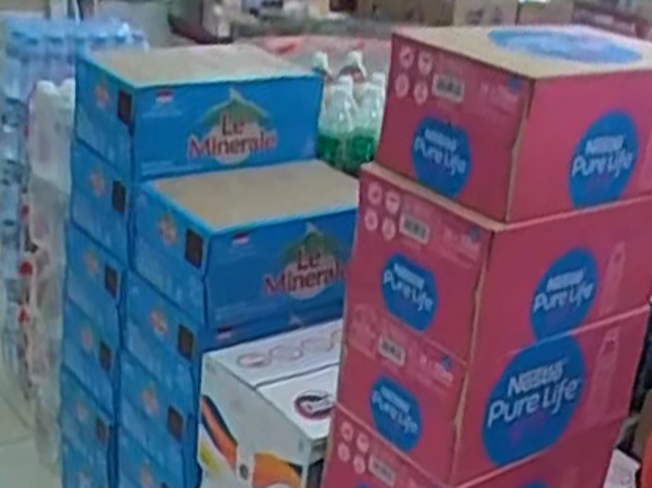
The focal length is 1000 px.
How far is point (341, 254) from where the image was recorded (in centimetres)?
188.3

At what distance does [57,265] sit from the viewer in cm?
233.3

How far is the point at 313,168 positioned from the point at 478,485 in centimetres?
95.2

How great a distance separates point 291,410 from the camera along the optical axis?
5.264ft

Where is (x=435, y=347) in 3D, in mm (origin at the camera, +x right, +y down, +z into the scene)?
(142, 134, 1287)

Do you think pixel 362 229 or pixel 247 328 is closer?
pixel 362 229

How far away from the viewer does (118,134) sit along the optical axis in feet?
6.36

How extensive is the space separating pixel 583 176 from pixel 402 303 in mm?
290

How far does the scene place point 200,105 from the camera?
6.611ft

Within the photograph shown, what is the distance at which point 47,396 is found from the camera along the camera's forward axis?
2404mm

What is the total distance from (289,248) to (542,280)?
24.47 inches

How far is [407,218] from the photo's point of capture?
1.30m

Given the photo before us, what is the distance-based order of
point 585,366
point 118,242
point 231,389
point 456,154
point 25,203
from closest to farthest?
point 456,154 < point 585,366 < point 231,389 < point 118,242 < point 25,203

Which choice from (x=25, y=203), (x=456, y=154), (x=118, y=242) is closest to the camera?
(x=456, y=154)

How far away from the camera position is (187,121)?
6.565 feet

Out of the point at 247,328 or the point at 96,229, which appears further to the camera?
the point at 96,229

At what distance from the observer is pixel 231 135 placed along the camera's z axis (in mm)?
2042

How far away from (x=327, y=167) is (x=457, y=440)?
1.04 m

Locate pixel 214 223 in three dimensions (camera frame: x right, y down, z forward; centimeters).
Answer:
(-19.6, -3.6, 176.4)

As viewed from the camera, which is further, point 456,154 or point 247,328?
point 247,328

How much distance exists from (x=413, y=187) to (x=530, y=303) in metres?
0.21

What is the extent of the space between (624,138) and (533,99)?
0.673 feet

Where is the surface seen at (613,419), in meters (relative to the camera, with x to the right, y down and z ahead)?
(0.447, 0.273, 1.539)
